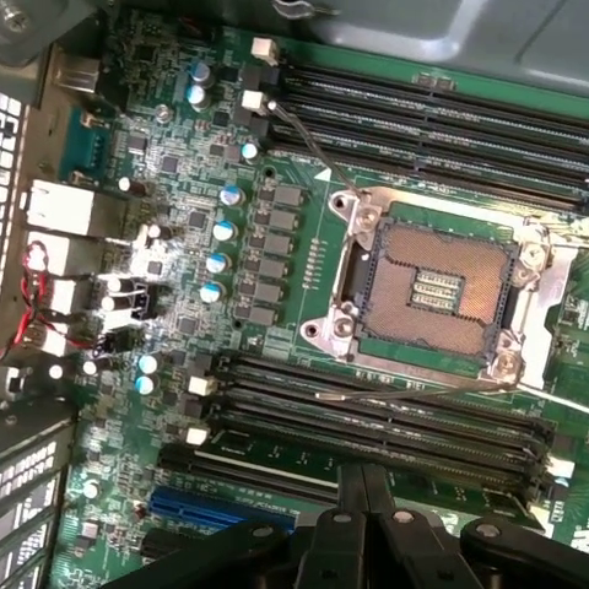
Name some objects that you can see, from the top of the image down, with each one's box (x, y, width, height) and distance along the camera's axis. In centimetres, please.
- metal CPU socket: [358, 221, 159, 137]; 20.6 cm
- black memory slot: [218, 352, 337, 93]; 20.5 cm
- black memory slot: [223, 378, 326, 83]; 20.5 cm
- black memory slot: [216, 399, 328, 81]; 20.8 cm
- black memory slot: [210, 410, 326, 87]; 21.2 cm
- black memory slot: [157, 443, 180, 63]; 20.6 cm
- blue expansion slot: [147, 486, 147, 45]; 20.8 cm

